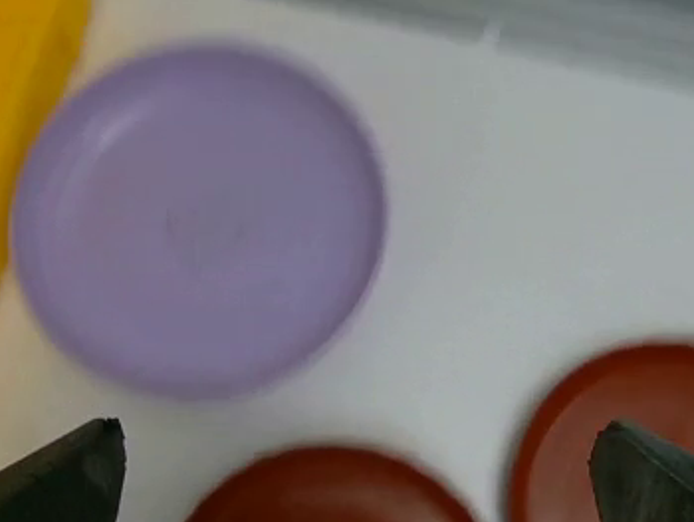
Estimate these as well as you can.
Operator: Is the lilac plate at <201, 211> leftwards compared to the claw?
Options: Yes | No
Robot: Yes
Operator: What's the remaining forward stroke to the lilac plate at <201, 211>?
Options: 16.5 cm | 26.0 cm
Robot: 26.0 cm
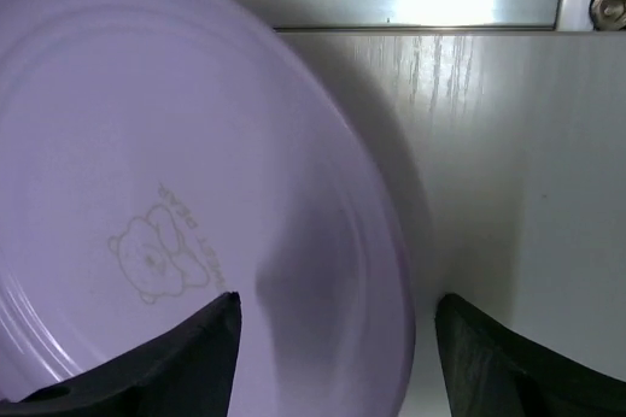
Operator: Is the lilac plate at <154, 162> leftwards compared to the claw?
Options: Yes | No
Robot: Yes
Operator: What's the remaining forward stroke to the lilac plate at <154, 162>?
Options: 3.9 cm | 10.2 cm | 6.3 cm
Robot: 3.9 cm
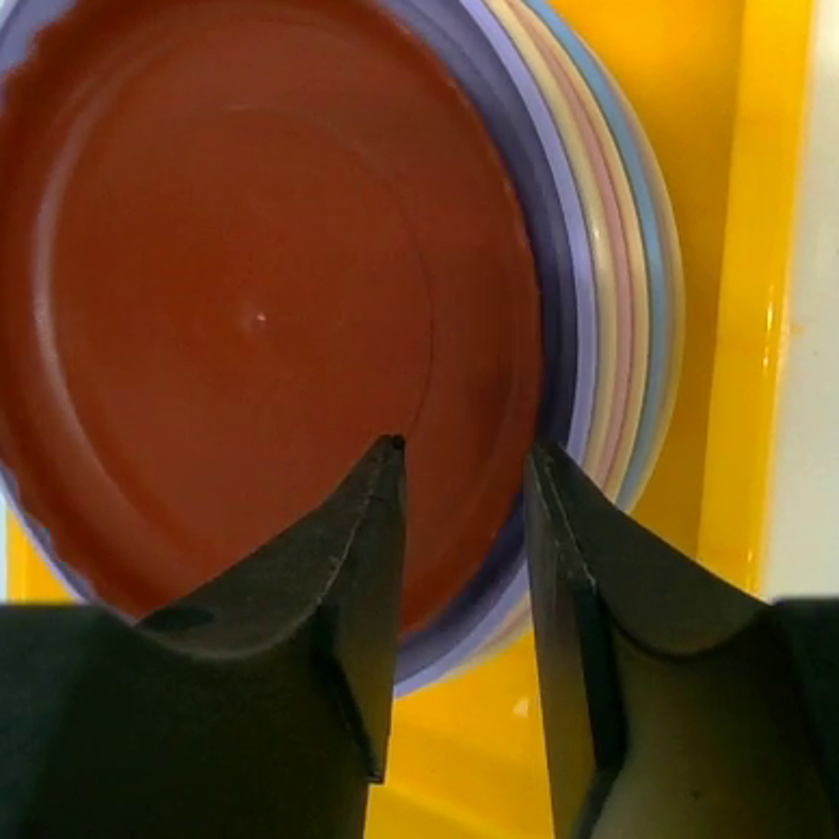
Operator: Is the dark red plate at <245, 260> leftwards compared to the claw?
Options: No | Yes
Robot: Yes
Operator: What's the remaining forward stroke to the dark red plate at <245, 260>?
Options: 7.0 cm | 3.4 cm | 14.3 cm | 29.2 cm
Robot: 7.0 cm
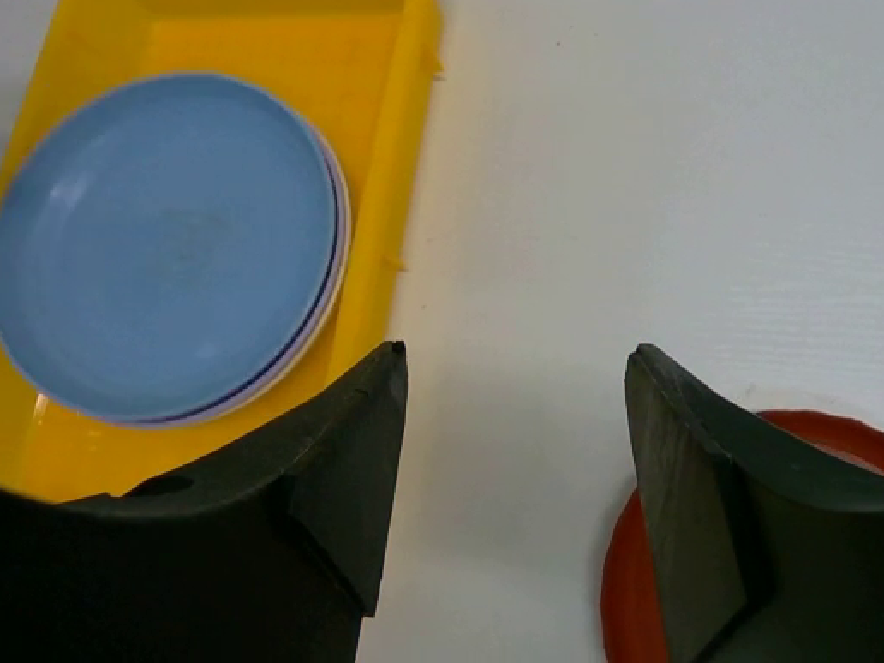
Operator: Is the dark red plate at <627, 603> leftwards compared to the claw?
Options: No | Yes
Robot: No
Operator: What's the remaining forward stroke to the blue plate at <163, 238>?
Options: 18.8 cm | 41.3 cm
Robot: 18.8 cm
